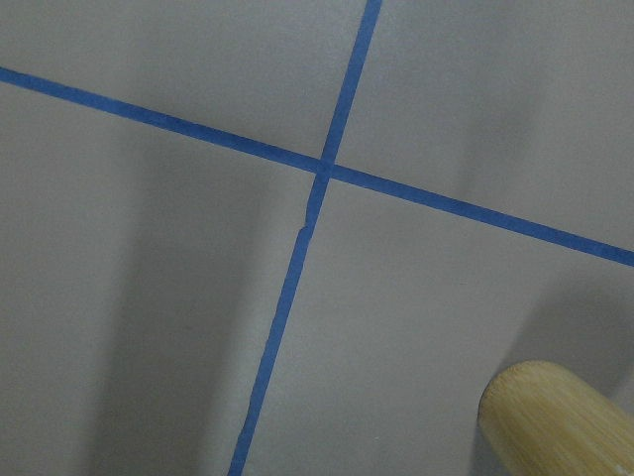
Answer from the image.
Measured from the camera, point x=38, y=356 is 340 mm away.
A string stretched from point x=38, y=356 to point x=511, y=196 would measure 364 mm.
The camera is separated from point x=151, y=144 by 322 mm.
